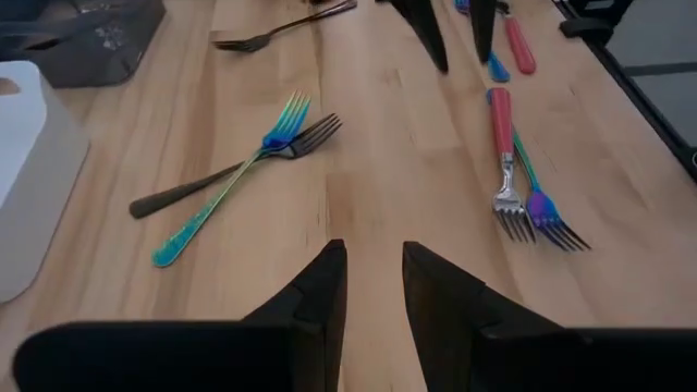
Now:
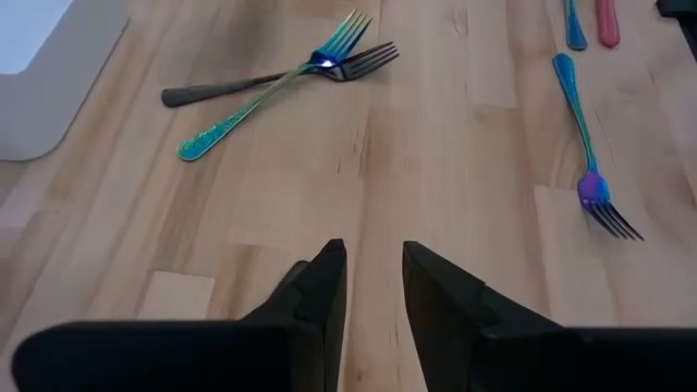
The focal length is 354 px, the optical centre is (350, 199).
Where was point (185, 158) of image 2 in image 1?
[160, 265]
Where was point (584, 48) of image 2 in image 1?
[507, 79]
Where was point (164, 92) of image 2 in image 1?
[132, 204]
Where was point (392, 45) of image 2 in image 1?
[335, 115]
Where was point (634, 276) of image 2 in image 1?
[603, 280]
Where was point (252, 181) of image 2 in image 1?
[227, 272]
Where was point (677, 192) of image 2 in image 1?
[621, 191]
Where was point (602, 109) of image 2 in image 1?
[537, 130]
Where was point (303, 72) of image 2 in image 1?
[258, 158]
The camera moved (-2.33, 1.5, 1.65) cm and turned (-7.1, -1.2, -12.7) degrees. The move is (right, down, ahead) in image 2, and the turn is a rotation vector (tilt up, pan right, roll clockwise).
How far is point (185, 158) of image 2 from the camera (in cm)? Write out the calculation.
Match in image 1: (160, 265)
Lens distortion: small
Corrected for the turn = (160, 265) rotated by (7.1, 1.2, 12.7) degrees = (166, 179)
Shift in y = 179 − 158 = 21 px
Pixels from centre = 179 − 199 = -20 px
Depth = (focal length × move down − pixels from centre × move ahead) / shift = (354 × 1.5 − (-20) × 1.65) / 21 = (531 − (-33)) / 21 = 564 / 21 = 26.9 cm
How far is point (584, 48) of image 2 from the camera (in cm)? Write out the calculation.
Match in image 1: (507, 79)
Lens distortion: small
Corrected for the turn = (507, 79) rotated by (7.1, 1.2, 12.7) degrees = (552, 68)
Shift in x = 552 − 584 = -32 px
Pixels from centre = 552 − 350 = 202 px
Depth = (focal length × move right − pixels from centre × move ahead) / shift = (354 × (-2.33) − 202 × 1.65) / (-32) = (-824.82 − 333.3) / (-32) = -1158.12 / (-32) = 36.2 cm
